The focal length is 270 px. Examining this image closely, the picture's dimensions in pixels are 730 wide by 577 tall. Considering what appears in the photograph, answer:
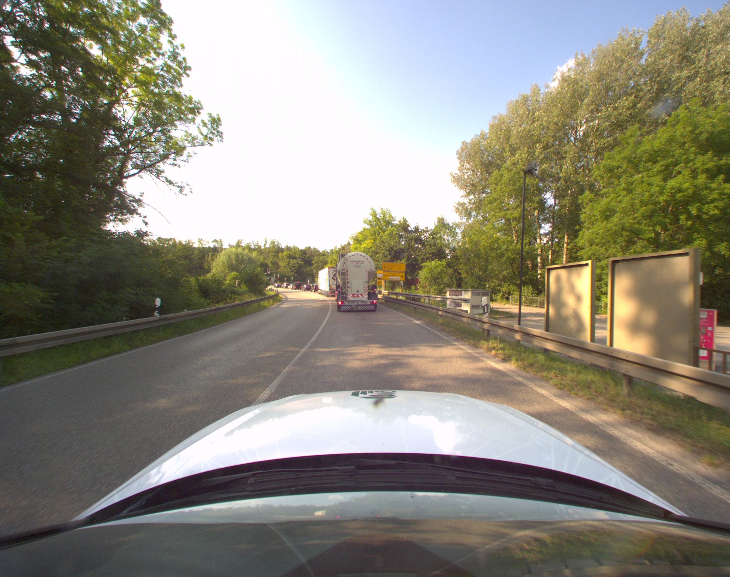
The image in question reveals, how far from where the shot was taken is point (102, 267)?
27.8ft

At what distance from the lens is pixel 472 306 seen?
1969cm

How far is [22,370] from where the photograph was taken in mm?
5151

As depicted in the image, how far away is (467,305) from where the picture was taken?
19.7 meters

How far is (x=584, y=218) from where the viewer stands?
22.2 m

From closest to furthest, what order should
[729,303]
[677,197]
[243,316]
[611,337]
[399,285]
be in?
[611,337]
[243,316]
[677,197]
[729,303]
[399,285]

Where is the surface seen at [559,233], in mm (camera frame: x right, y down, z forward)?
(28029, -7710, 40346)

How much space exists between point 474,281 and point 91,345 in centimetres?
2168

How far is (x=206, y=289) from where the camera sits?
1137 inches

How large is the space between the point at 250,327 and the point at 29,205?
7816 millimetres

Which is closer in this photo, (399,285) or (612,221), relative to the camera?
(612,221)

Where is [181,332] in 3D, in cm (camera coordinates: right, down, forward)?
(-672, 161, 974)

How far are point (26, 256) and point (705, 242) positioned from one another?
108ft

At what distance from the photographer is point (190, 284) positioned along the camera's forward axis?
39.1ft

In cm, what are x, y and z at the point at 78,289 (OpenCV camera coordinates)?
(-829, 7, 775)

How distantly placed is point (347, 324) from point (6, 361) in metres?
8.55

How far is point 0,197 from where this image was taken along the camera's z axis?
6.86 metres

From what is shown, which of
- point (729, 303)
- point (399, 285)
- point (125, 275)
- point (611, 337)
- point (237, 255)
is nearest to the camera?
point (611, 337)

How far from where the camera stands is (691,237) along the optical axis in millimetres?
18654

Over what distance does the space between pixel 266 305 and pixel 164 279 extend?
37.9ft

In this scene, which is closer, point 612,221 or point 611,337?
point 611,337

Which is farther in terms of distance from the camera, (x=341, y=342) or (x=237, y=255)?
(x=237, y=255)

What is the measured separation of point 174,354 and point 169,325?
416 centimetres
